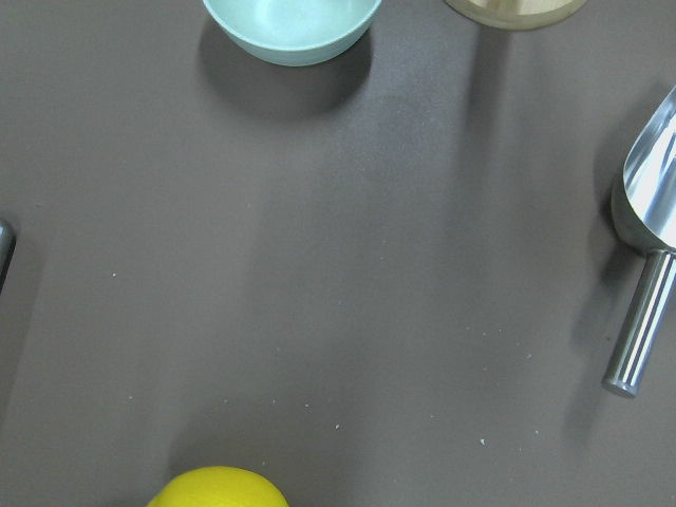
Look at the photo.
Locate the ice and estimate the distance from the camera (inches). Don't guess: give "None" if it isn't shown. None
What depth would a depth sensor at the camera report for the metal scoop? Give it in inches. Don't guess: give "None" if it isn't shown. 11.8
